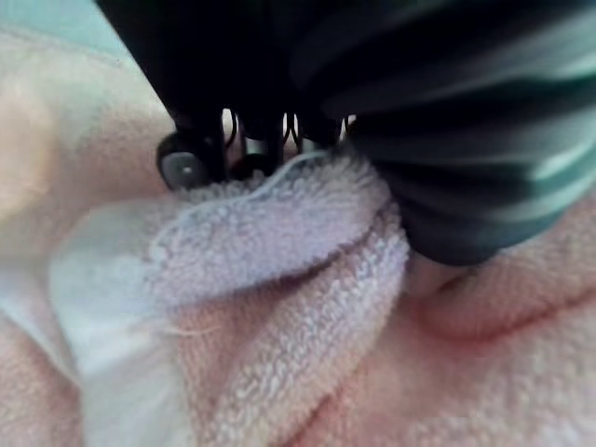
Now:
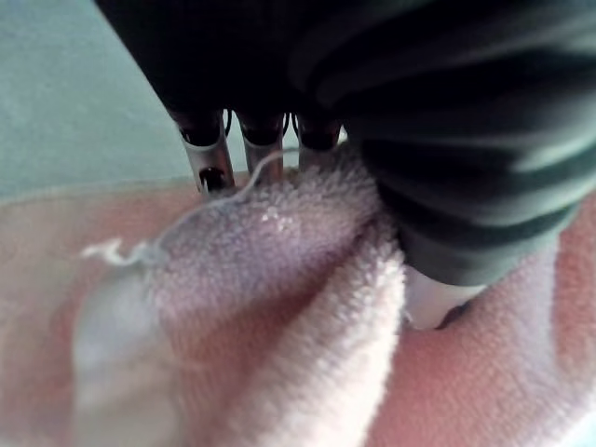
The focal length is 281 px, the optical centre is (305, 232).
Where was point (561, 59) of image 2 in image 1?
on the gripper
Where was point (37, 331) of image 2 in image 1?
out of view
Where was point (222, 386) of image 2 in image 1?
moved
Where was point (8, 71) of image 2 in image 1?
out of view
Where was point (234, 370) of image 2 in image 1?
moved
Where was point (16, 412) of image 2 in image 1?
out of view
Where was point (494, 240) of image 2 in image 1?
on the gripper
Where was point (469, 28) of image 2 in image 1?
on the gripper
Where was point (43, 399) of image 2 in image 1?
out of view
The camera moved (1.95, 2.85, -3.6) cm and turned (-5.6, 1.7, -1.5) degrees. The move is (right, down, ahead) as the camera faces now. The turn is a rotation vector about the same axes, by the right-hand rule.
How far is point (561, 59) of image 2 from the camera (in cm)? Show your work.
Same point in image 1: it moves with the camera, so can't triangulate
Depth ≈ 4.0 cm
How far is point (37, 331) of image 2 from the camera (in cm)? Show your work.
Same point in image 1: out of view, so can't triangulate
Depth ≈ 13.6 cm
